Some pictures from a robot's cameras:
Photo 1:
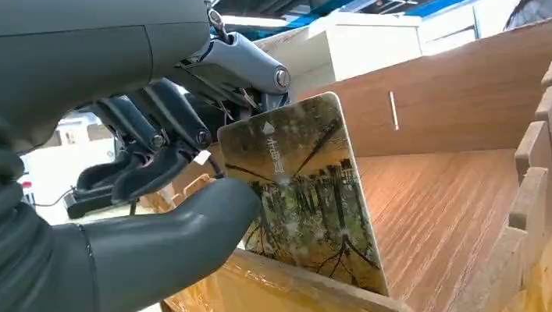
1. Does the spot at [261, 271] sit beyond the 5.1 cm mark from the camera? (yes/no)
yes
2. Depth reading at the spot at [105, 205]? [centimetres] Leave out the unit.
80.3
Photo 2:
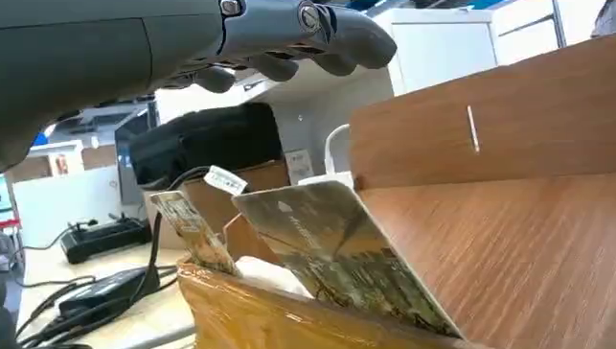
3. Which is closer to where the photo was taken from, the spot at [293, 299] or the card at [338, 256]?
card at [338, 256]
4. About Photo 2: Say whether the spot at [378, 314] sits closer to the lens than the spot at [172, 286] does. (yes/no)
yes
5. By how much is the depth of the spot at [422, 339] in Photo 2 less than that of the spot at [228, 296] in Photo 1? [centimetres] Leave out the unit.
3.8
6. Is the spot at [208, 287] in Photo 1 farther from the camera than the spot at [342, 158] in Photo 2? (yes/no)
no
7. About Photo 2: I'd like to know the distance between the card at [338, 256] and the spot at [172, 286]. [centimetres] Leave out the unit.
39.7
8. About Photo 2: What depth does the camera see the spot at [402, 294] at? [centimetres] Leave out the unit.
10.0
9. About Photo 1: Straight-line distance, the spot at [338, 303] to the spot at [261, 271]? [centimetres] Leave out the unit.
3.4
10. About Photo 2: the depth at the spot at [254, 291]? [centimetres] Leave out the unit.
16.2
